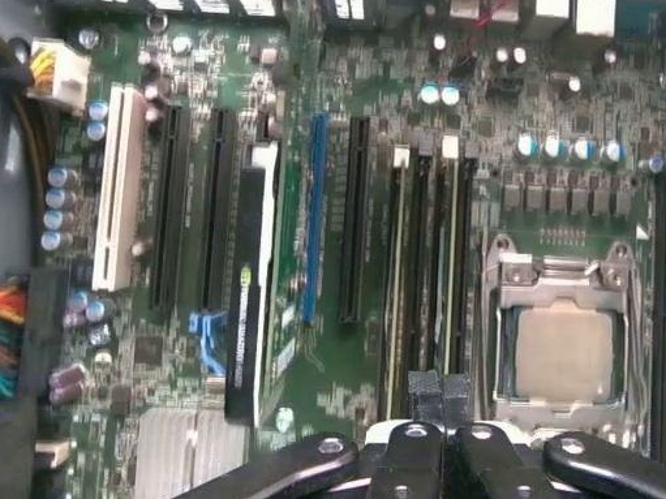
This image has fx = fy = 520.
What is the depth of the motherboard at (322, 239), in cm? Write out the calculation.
Physical size ≈ 27.2 cm
Endpoints: (47, 252), (654, 225)
Size in the image = √((654 − 47)² + (252 − 225)²) = 608 px
Distance = focal length × physical size ÷ size in the image = 520 × 27.2 ÷ 608 = 23.3 cm
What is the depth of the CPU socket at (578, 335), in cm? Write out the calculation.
Physical size ≈ 6.5 cm
Endpoints: (487, 332), (629, 338)
Size in the image = √((629 − 487)² + (338 − 332)²) = 142 px
Distance = focal length × physical size ÷ size in the image = 520 × 6.5 ÷ 142 = 23.8 cm
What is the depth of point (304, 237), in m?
0.208
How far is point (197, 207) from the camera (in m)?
0.230
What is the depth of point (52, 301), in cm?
21.1
